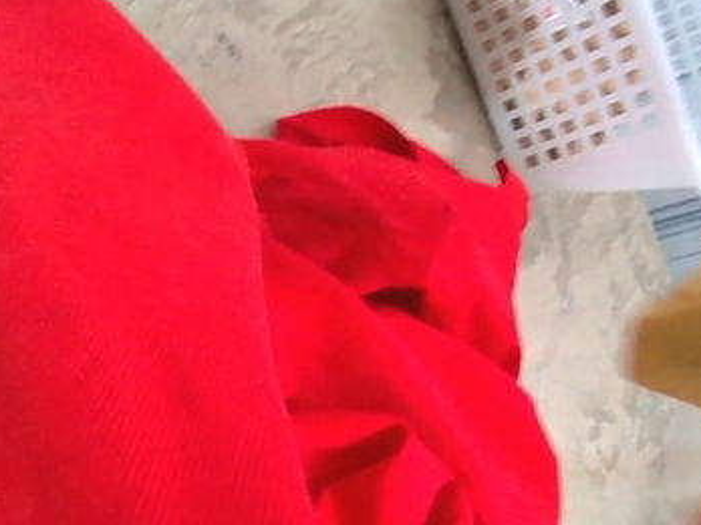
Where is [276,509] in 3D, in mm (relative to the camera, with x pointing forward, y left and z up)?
(61, 6, -20)

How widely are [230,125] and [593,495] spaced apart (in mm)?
293

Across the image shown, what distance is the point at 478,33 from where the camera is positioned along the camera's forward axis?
419 millimetres

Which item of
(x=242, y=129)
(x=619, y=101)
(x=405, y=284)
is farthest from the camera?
(x=619, y=101)

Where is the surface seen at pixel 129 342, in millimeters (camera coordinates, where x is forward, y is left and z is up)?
(66, 19, -7)

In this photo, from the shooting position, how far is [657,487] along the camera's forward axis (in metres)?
0.504

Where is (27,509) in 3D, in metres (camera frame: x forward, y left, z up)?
(0.061, 0.027, -0.020)

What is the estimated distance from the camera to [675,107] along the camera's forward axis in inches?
13.95

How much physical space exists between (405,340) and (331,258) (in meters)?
0.033

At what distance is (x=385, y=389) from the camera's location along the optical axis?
20.5cm

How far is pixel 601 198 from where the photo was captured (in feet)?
1.773

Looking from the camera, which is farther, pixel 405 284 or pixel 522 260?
pixel 522 260

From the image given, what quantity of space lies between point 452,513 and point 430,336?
0.059 meters

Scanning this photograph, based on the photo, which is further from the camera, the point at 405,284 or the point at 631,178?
the point at 631,178

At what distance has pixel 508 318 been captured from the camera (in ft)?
0.949

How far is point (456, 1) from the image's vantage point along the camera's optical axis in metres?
0.422

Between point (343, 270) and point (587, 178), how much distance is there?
214mm

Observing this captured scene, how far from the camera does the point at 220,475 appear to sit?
61 mm

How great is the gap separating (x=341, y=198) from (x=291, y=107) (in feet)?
0.328

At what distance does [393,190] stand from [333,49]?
133 millimetres

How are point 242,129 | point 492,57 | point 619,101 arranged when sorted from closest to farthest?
point 242,129 < point 619,101 < point 492,57

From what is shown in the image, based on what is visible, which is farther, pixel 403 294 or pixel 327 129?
pixel 327 129

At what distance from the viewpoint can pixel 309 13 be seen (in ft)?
1.143
